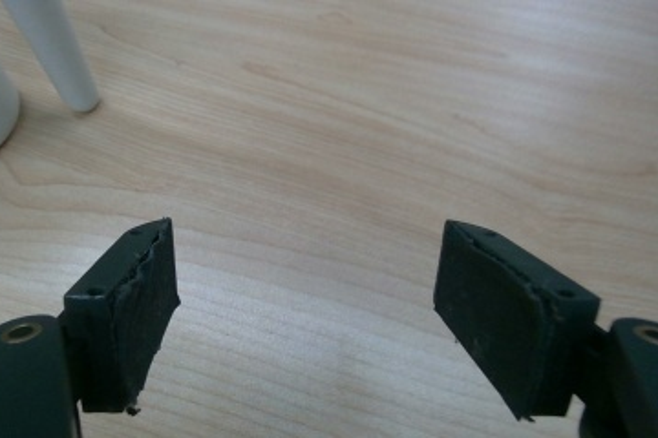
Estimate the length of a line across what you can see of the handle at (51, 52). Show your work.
Real size ~ 1.9 cm
Opposite edges: (39, 60), (75, 38)
Size in the image = sqrt((75 - 39)**2 + (60 - 38)**2) = 42 px
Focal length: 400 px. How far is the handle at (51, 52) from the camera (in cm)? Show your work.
Depth = focal length * real size / size in the image = 400 * 1.9 / 42 = 18.1 cm
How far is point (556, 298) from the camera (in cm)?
6.5
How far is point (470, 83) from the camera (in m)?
0.219
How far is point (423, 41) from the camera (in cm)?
23.4
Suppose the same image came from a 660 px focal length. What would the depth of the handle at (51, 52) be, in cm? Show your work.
Depth = focal length * real size / size in the image = 660 * 1.9 / 42 = 29.9 cm
